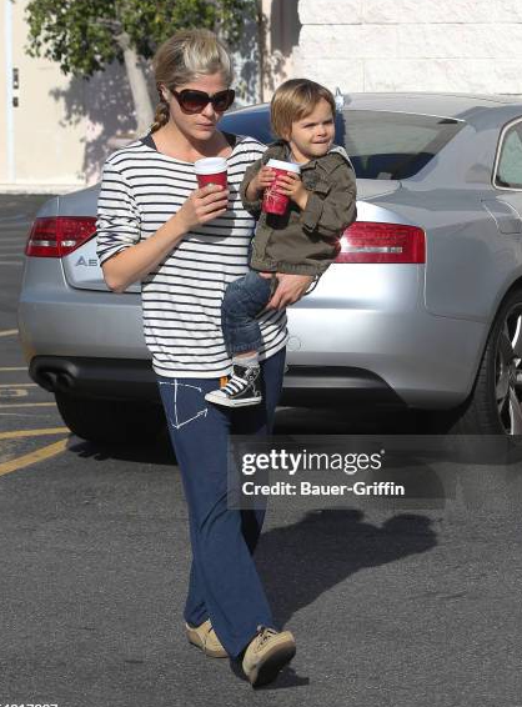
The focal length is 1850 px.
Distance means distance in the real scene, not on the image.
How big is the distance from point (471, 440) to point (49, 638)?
275cm

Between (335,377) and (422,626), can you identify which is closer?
(422,626)

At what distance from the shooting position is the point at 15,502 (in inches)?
279

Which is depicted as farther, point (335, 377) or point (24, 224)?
point (24, 224)

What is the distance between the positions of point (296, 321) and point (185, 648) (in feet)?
6.66

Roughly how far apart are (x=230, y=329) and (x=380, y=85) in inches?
528

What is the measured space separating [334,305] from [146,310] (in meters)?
2.24

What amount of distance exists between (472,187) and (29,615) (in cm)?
291

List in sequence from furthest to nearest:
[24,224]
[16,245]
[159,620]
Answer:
1. [24,224]
2. [16,245]
3. [159,620]

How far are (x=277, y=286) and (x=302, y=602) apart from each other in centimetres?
127

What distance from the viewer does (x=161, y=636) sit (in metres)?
5.32

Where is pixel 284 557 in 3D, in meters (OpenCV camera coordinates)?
(0.08, 0.69, 6.25)

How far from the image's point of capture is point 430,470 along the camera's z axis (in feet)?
25.0

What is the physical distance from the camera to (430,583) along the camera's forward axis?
5.88 metres

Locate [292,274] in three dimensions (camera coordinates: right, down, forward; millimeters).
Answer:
(84, -210, 4874)

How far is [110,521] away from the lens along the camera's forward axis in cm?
677

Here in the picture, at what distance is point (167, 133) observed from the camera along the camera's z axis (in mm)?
4790

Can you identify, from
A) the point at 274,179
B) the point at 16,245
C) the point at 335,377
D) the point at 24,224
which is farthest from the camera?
the point at 24,224

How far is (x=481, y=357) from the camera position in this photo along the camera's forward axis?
7.36m

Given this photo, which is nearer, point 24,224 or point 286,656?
point 286,656

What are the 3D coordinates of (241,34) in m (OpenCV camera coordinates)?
(-0.35, -5.78, 33.41)

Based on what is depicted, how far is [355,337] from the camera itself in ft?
22.8

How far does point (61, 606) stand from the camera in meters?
5.62
